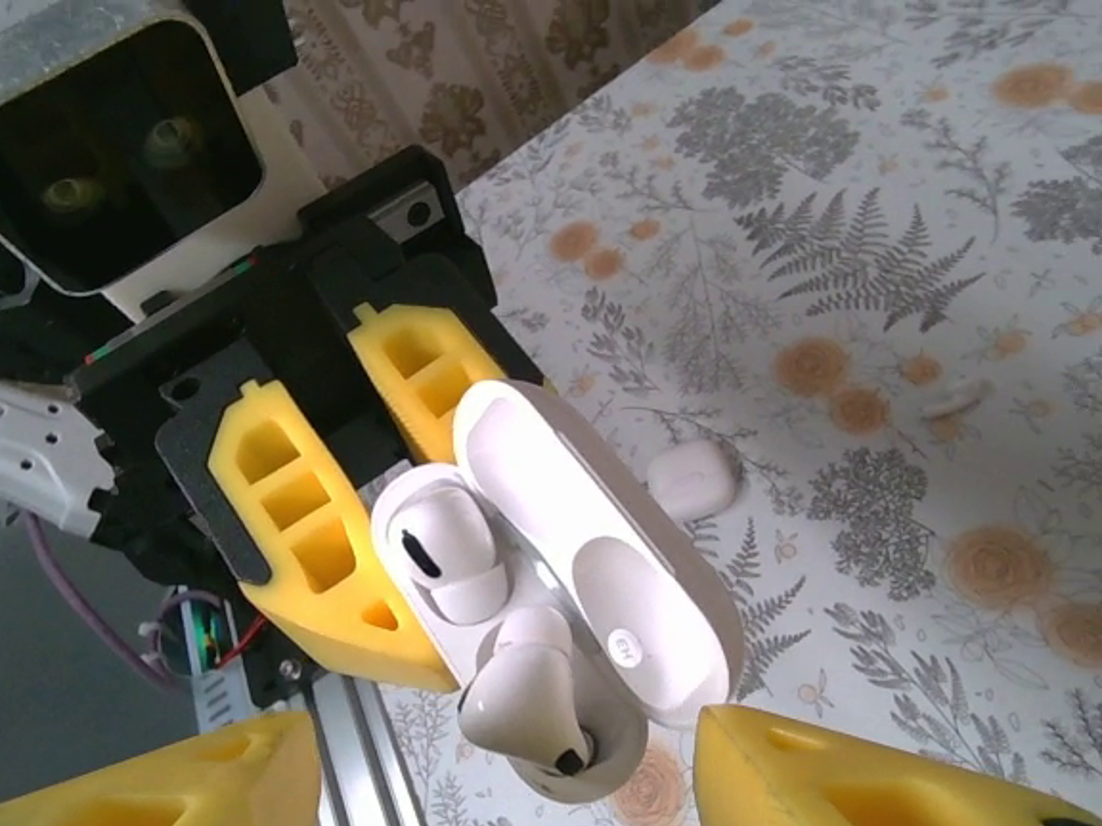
With the gripper opened to 4 cm, will the earbud at (x=519, y=706) fit between the fingers?
Yes
Could you estimate how far the charging case at (x=578, y=526) is from the camera, in centimeters? No need to be exact.
11 cm from the camera.
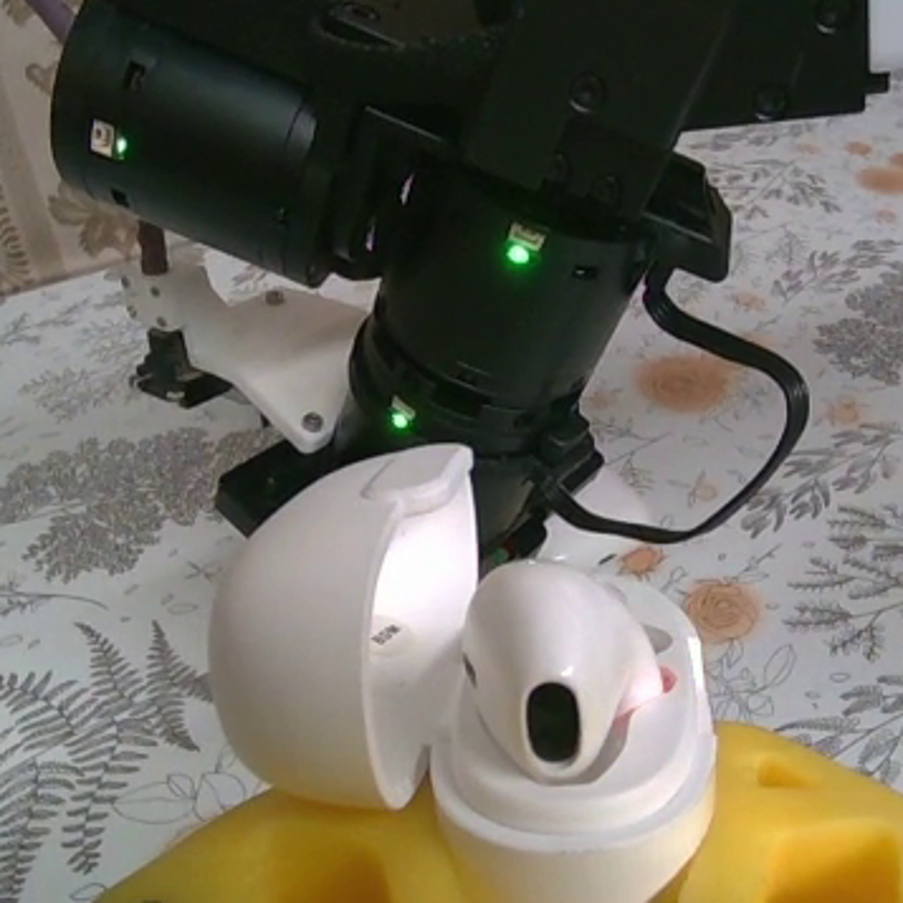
Could you estimate how far the lid at (x=340, y=605) is from the camera, in centimeters? No need to be exact.
6 cm from the camera.
